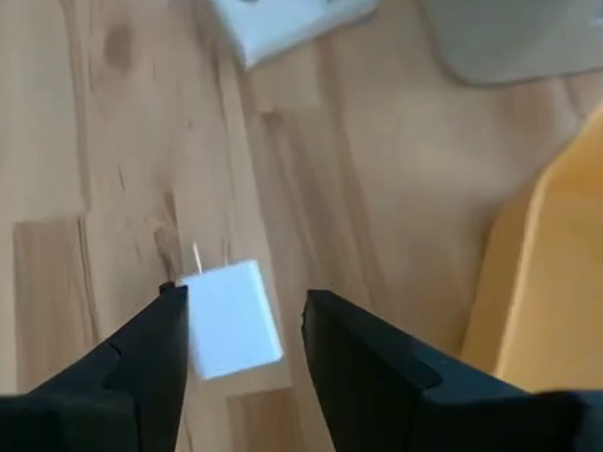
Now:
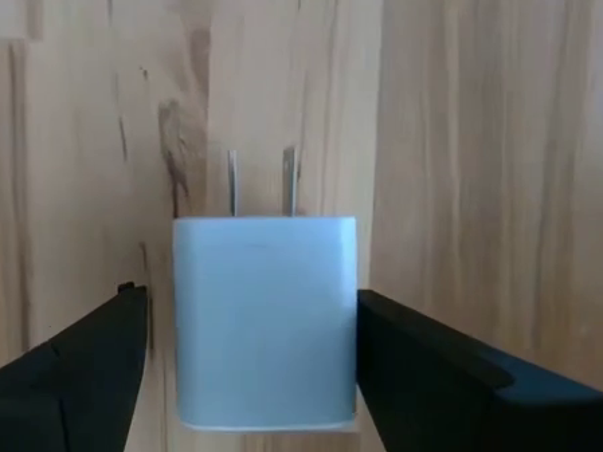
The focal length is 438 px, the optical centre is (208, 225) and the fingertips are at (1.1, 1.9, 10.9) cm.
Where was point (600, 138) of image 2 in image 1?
[378, 215]
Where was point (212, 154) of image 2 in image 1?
[183, 247]
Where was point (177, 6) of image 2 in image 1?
[156, 184]
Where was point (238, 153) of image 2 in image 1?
[197, 245]
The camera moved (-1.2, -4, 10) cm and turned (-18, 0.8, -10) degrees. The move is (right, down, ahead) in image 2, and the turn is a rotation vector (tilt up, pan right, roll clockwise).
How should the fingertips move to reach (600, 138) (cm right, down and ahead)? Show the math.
Same point in image 1: (378, 215)
Lens distortion: small
Corrected for the turn = (378, 215) rotated by (18, -0.8, 10) degrees = (390, 104)
Parallax in x = 390 - 600 = -210 px
Pixels from centre = 390 - 208 = 182 px
Depth = (focal length * move right - pixels from centre * move ahead) / parallax = (438 * (-1.2) - 182 * 10) / (-210) = (-525.6 - 1820) / (-210) = -2345.6 / (-210) = 11.2 cm
Right of the camera ≈ 10.2 cm
Down from the camera ≈ -2.3 cm
From the fingertips = (right, down, depth) - fingertips = (10.2, -2.3, 11.2) - (1.1, 1.9, 10.9) = (9.1, -4.2, 0.3) cm
Between the fingers? no
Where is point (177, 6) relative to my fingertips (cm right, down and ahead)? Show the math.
Same point in image 1: (156, 184)
Lens distortion: small, but the parallax is too slight for a reliable depth
Estimated depth ≈ 10.9 cm
Right of the camera = (x - centre x) * depth / focal length = (177 - 208) * 10.9 / 438 = -0.8 cm
Down from the camera = (y - centre y) * depth / focal length = (6 - 225) * 10.9 / 438 = -5.5 cm
From the fingertips = (right, down, depth) - fingertips = (-0.8, -5.5, 10.9) - (1.1, 1.9, 10.9) = (-1.9, -7.4, 0.0) cm
Between the fingers? no
